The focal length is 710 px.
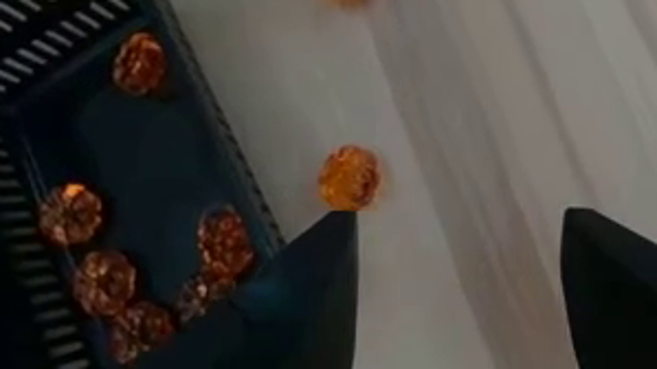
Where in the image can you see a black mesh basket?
(12, 49)

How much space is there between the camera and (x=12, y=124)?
302 millimetres

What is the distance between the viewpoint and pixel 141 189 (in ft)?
0.93

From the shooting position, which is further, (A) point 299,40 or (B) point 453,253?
(A) point 299,40

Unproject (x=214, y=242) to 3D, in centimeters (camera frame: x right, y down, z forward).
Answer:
(-4.1, 2.1, 26.6)

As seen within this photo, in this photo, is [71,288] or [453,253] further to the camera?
[71,288]

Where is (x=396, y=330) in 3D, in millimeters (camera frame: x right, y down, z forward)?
(24, 50, 249)

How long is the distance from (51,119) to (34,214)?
39mm

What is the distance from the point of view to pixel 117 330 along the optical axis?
0.903 feet

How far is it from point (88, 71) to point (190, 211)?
74mm

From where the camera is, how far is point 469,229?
0.24 m

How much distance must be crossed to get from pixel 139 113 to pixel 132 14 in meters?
0.04

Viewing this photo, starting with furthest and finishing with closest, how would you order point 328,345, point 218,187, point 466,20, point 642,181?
1. point 218,187
2. point 466,20
3. point 642,181
4. point 328,345

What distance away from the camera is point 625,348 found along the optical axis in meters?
0.08

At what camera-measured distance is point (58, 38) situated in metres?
0.28

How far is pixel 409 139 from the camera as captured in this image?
0.830 ft

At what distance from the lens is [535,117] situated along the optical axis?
0.787 ft

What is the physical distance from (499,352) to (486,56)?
0.10 m
